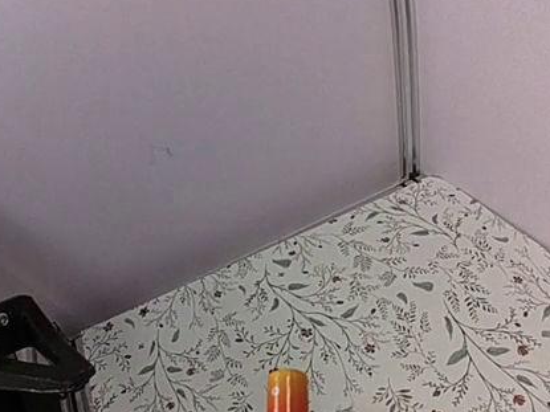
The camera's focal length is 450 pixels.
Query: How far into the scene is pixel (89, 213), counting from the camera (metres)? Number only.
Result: 0.645
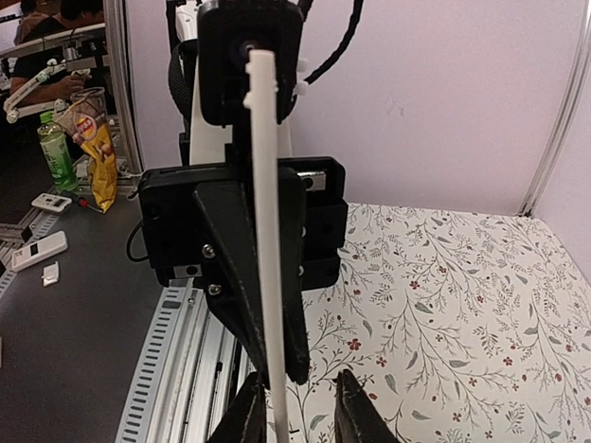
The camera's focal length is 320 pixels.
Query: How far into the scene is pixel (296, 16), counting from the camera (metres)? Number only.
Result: 0.092
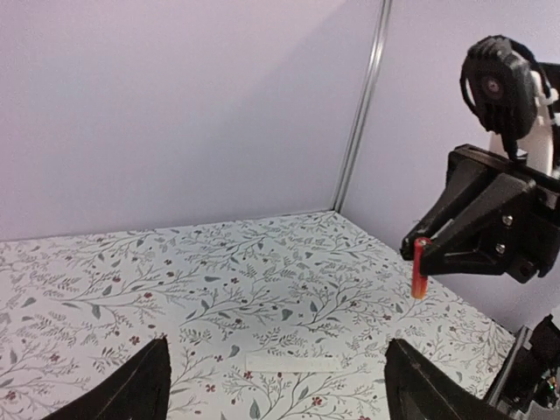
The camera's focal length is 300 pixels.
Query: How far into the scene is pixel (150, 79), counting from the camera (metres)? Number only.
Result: 0.543
